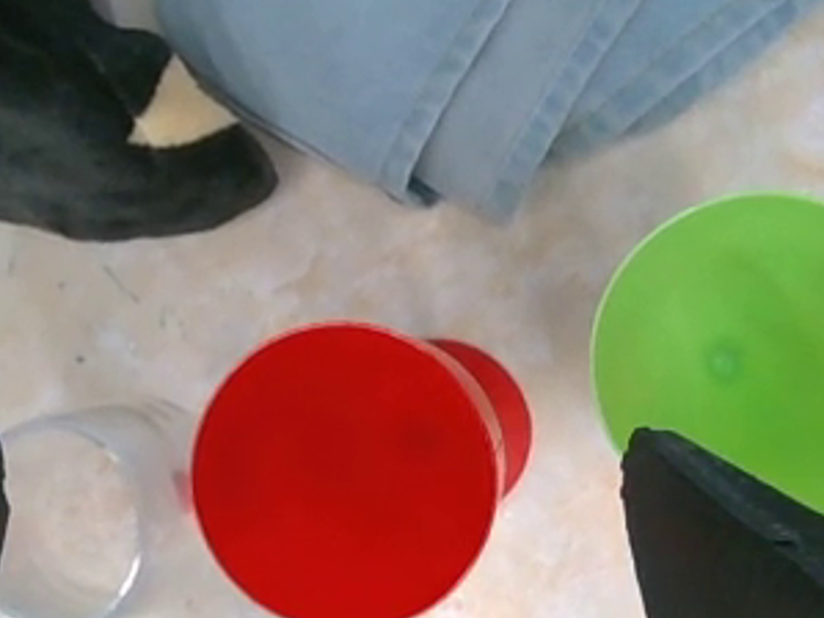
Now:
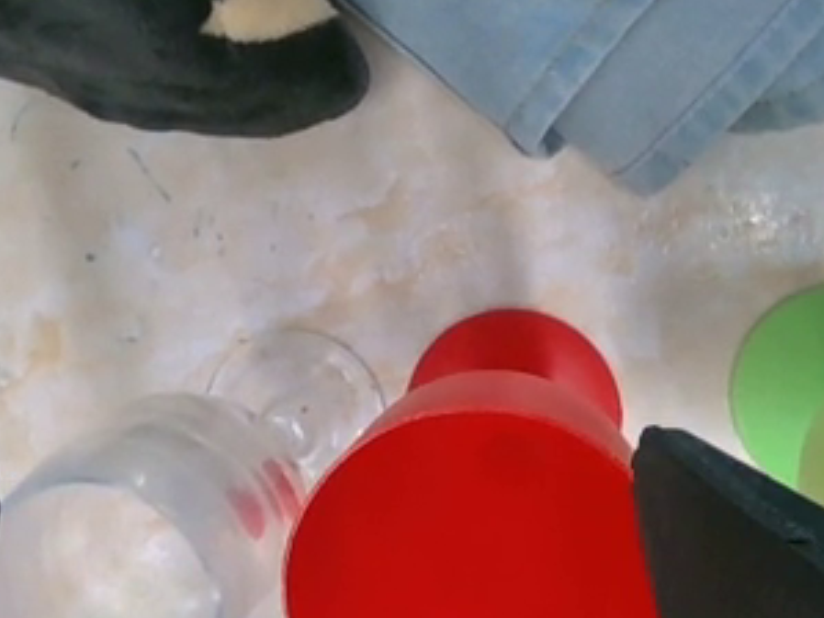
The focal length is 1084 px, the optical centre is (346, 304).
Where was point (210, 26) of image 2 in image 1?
[135, 137]
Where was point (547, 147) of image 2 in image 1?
[420, 197]
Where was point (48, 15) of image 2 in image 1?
[12, 146]
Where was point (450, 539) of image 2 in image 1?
[307, 431]
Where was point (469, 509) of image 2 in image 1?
[318, 404]
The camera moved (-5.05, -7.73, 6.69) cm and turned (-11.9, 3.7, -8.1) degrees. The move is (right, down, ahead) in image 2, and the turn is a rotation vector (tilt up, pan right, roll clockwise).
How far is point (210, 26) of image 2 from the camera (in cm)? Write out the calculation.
Same point in image 1: (135, 137)
Lens distortion: small
Corrected for the turn = (135, 137) rotated by (11.9, -3.7, 8.1) degrees = (91, -145)
Parallax in y = -145 - 26 = -171 px
Pixels from centre = -145 - 304 = -449 px
Depth = (focal length * move down - pixels from centre * move ahead) / parallax = (1084 * (-7.73) - (-449) * 6.69) / (-171) = (-8379.32 - (-3003.81)) / (-171) = -5375.51 / (-171) = 31.4 cm
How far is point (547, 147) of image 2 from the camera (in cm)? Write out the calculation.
Same point in image 1: (420, 197)
Lens distortion: small
Corrected for the turn = (420, 197) rotated by (11.9, -3.7, 8.1) degrees = (383, -30)
Parallax in y = -30 - 147 = -177 px
Pixels from centre = -30 - 304 = -334 px
Depth = (focal length * move down - pixels from centre * move ahead) / parallax = (1084 * (-7.73) - (-334) * 6.69) / (-177) = (-8379.32 - (-2234.46)) / (-177) = -6144.86 / (-177) = 34.7 cm
